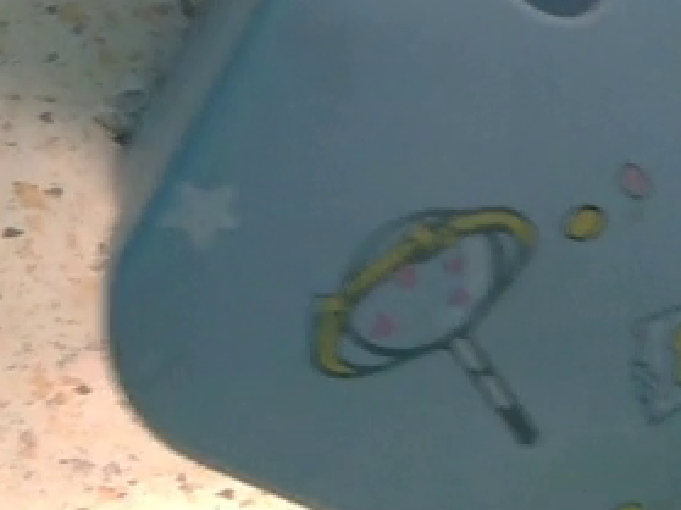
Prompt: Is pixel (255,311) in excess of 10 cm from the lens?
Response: no

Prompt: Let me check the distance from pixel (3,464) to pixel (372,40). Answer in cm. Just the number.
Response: 10.8

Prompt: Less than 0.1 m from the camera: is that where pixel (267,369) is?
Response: yes

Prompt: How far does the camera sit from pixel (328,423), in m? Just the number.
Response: 0.086

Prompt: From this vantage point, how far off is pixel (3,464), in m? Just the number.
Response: 0.157

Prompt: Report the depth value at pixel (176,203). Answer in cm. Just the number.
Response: 7.8

